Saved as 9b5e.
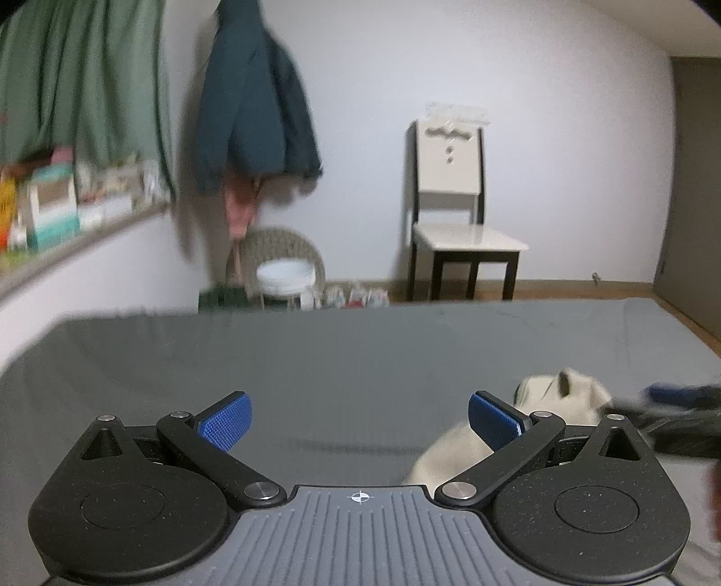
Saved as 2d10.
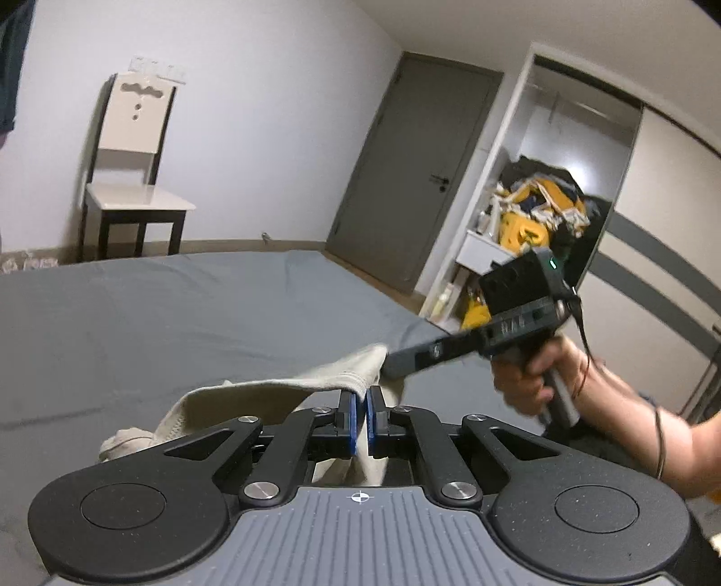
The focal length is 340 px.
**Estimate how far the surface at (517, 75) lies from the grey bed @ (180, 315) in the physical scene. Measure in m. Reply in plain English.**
That's roughly 2.8 metres.

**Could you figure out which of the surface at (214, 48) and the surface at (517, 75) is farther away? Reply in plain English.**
The surface at (517, 75) is further.

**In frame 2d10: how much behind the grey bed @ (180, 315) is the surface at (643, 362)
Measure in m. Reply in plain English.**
Something like 0.8 metres.

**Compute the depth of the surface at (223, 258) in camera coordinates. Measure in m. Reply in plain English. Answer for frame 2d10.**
Looks like 0.7 metres.

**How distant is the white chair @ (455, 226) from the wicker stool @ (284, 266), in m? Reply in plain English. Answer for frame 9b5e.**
About 0.8 metres.

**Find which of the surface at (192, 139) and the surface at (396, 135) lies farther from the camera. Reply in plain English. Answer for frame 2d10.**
It's the surface at (396, 135).

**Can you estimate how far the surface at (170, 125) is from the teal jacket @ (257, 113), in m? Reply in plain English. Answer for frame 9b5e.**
Around 0.3 metres, point to point.

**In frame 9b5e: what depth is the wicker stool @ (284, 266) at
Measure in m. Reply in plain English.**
About 1.4 metres from the camera.

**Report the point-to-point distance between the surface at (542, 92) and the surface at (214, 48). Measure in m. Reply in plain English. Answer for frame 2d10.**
Approximately 2.3 metres.

